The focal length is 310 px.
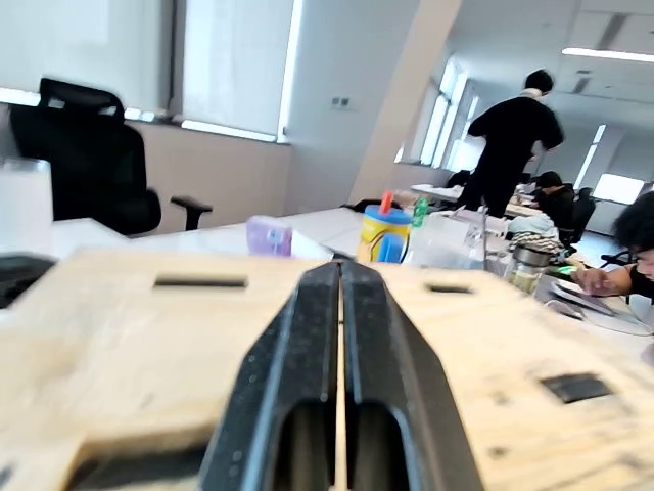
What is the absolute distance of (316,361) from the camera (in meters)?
0.06

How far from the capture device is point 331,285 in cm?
7.6

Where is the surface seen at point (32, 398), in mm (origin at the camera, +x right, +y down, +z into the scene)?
(-92, 42, 94)

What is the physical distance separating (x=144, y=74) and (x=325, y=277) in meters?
2.11

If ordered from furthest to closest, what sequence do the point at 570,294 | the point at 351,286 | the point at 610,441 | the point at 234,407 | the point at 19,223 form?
the point at 570,294, the point at 19,223, the point at 610,441, the point at 351,286, the point at 234,407

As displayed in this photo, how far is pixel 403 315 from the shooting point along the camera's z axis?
6.9cm

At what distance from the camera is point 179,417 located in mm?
96

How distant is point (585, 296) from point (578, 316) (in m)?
0.20

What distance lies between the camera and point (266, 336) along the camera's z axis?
0.06m

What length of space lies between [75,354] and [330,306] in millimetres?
104

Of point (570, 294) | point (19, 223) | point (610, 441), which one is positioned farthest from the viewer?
point (570, 294)

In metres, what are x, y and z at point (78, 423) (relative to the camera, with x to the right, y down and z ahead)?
(-0.074, 0.048, 0.090)

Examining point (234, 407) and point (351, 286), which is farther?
point (351, 286)

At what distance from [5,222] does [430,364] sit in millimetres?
660

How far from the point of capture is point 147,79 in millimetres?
1669

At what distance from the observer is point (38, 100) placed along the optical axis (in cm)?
128.3

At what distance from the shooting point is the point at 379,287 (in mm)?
76

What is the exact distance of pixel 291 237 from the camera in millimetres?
663

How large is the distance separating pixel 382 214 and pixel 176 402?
1.523ft

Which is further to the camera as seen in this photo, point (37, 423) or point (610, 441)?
point (610, 441)

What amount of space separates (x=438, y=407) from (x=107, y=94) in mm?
1785

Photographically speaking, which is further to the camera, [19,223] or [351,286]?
[19,223]

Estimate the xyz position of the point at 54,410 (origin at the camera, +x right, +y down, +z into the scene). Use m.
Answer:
(-0.083, 0.045, 0.092)
